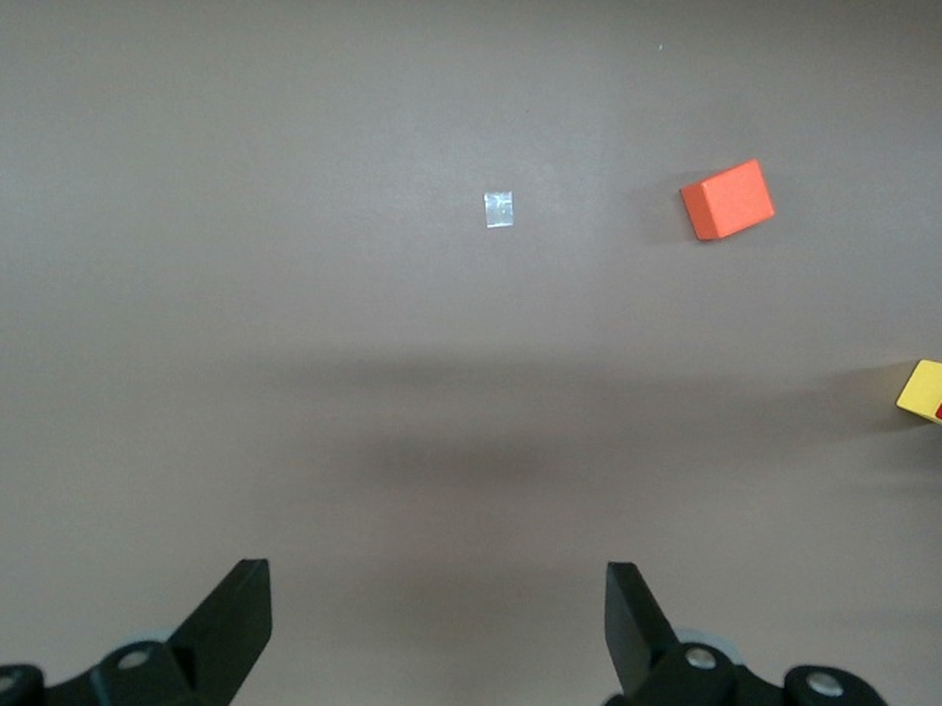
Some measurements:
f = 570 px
Is the red block at pixel [730, 199] on the left or right of the gripper as seen in the photo?

right

From the fingertips, how far forward (along the gripper axis) is the red block at pixel [730, 199]?

309 mm

Up or down, and how much, to bring the fingers in line with the red block at pixel [730, 199] in the wrist camera picture?

165 mm up

